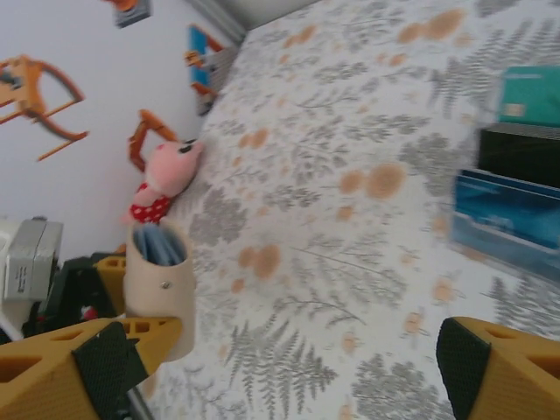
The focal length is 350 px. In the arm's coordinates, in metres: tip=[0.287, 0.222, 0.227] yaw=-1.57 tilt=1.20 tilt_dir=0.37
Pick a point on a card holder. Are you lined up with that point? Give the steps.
Card holder: at (157, 288)
Where the gripper would land, going straight down: (504, 396)
Gap right in the image ≈ -0.160 m
Gap up in the image ≈ 0.068 m
Image right, in the arm's axes = (cos(yaw), sin(yaw)) = (cos(-1.57), sin(-1.57)) = (0.001, -1.000)
Image up, in the arm's axes = (-sin(yaw), cos(yaw)) = (1.000, 0.001)
Move = gap right × image right + gap up × image up = -0.160 × (0.001, -1.000) + 0.068 × (1.000, 0.001) = (0.068, 0.160) m
Goal = tip + move = (0.287, 0.222) + (0.068, 0.160) = (0.355, 0.382) m
Length of the move = √(0.068² + 0.160²) = 0.174 m
Lined up (within 0.02 m)? 0.174 ≥ 0.02, so no
